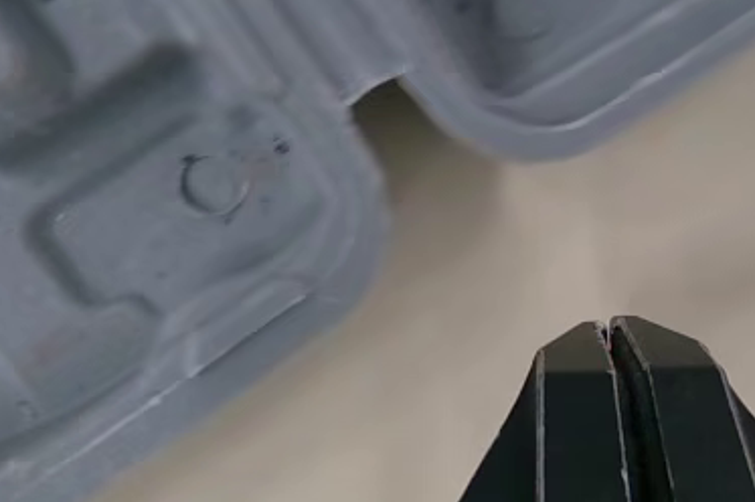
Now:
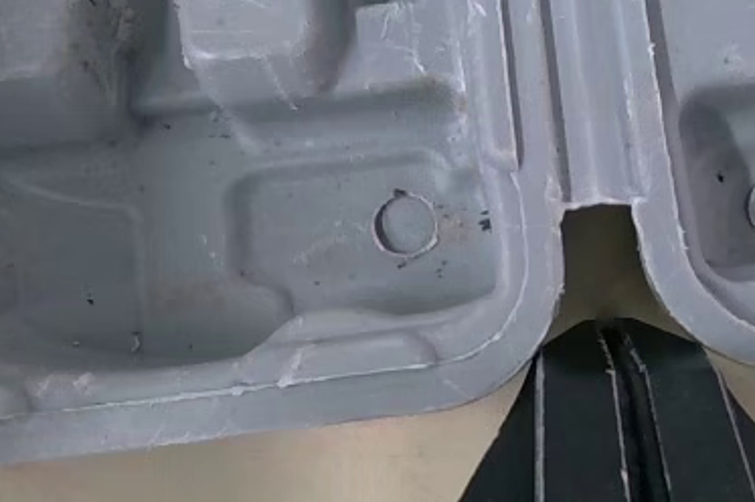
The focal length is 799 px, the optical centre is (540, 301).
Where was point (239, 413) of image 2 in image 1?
moved
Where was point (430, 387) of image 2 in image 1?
moved
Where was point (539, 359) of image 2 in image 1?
on the gripper
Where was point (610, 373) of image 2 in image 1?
on the gripper
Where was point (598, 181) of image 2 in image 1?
moved
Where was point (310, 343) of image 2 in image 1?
moved
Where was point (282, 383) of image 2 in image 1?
moved
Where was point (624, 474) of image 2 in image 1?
on the gripper
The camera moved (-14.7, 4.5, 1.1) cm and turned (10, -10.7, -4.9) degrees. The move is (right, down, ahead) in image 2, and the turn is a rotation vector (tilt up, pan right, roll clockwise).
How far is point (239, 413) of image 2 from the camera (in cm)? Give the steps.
In image 1: it moved, so can't triangulate
Estimated depth ≈ 7.8 cm
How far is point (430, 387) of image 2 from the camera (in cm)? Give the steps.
In image 1: it moved, so can't triangulate
Estimated depth ≈ 7.8 cm
